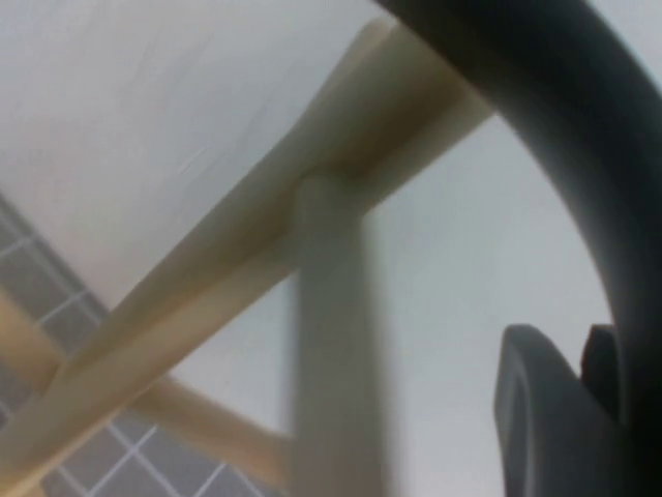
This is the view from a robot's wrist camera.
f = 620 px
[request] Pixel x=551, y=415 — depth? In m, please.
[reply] 0.084
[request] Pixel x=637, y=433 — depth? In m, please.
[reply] 0.082
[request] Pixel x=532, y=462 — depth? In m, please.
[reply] 0.074
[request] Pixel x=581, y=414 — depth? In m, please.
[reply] 0.084
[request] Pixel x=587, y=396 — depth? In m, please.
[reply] 0.089
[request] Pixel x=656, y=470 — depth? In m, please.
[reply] 0.074
